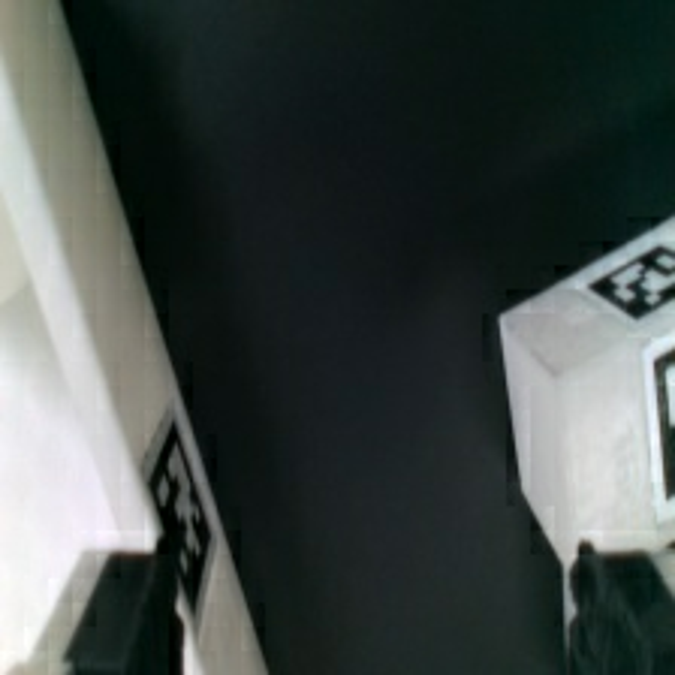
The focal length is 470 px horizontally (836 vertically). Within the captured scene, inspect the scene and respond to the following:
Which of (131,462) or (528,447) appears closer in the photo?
(131,462)

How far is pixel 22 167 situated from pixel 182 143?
0.03m

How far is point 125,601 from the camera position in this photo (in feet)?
0.23

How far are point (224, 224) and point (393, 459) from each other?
0.185 feet

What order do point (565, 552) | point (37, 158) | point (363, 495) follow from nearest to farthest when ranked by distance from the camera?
point (37, 158) < point (565, 552) < point (363, 495)

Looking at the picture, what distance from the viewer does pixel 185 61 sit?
11.0 centimetres

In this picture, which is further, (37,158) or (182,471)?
(182,471)

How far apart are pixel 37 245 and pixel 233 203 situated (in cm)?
4.1

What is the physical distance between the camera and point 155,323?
118mm

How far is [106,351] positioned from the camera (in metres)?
0.10

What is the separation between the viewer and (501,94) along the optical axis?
0.12 meters

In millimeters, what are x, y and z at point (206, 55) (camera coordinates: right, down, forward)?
(-31, -36, 110)

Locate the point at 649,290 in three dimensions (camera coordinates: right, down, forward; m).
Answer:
(0.069, -0.005, 0.107)

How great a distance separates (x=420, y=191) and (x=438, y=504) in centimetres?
4.9

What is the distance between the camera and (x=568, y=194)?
4.84 inches

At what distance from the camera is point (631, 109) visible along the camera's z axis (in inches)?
4.77

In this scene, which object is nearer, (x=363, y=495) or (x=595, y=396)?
(x=595, y=396)

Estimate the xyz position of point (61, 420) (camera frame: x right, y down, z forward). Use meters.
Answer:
(-0.070, 0.012, 0.119)

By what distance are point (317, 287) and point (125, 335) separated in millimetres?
45

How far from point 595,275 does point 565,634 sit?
0.206ft

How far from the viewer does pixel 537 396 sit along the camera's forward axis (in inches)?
4.31

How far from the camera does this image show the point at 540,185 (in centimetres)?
12.2

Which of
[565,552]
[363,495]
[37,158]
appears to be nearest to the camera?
[37,158]
